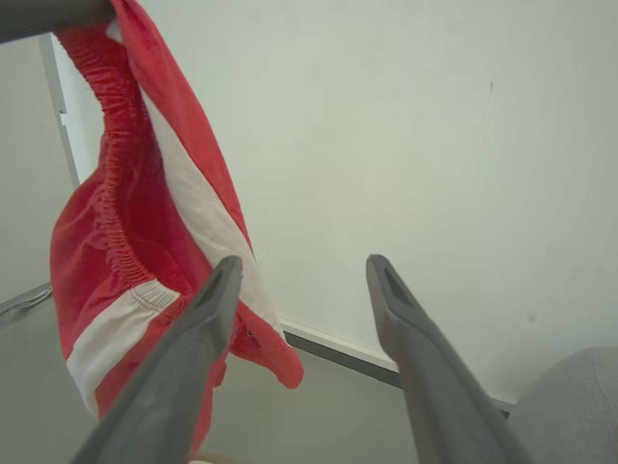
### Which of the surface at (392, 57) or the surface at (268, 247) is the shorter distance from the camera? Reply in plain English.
The surface at (392, 57), by the look of it.

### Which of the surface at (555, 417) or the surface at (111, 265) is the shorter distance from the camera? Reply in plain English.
The surface at (111, 265), by the look of it.

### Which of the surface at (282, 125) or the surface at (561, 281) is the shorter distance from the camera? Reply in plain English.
The surface at (561, 281), by the look of it.

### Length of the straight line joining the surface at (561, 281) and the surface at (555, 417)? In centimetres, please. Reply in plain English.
My estimate is 21.6 cm.

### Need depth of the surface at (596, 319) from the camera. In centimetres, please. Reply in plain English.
That's 44.1 cm.

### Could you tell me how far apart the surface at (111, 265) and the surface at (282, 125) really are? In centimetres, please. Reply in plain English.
~43.9 cm

